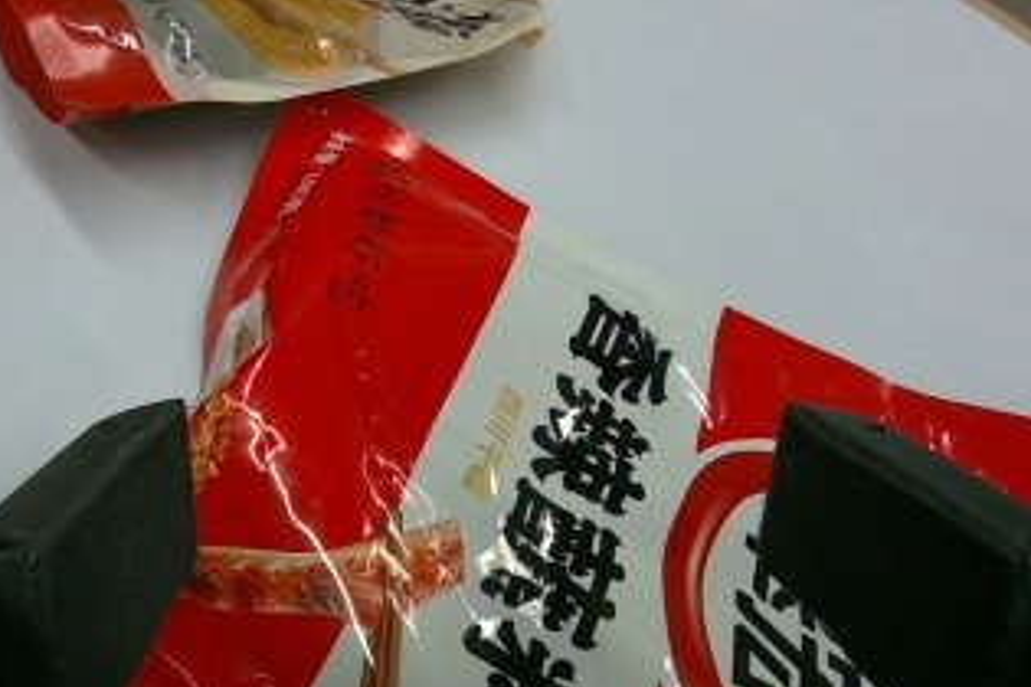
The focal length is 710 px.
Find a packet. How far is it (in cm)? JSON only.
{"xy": [109, 53], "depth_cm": 15.1}
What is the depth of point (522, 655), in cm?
12.3
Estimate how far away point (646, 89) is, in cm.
23.9
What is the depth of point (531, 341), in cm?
15.5
